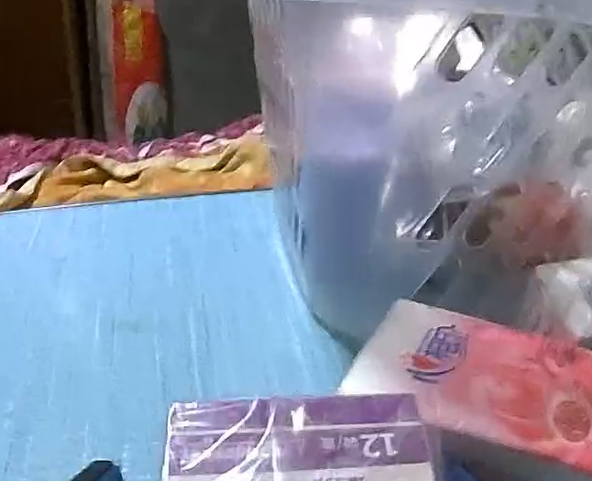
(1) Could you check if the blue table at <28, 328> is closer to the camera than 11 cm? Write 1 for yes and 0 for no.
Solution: 0
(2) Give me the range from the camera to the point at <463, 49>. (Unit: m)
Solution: Close to 0.175 m.
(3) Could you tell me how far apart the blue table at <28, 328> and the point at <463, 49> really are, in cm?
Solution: Roughly 17.9 cm.
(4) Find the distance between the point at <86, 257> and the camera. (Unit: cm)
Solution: Close to 28.8 cm.
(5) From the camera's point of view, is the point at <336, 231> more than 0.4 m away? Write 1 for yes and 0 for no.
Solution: 0
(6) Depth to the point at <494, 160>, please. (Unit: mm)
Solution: That's 198 mm.
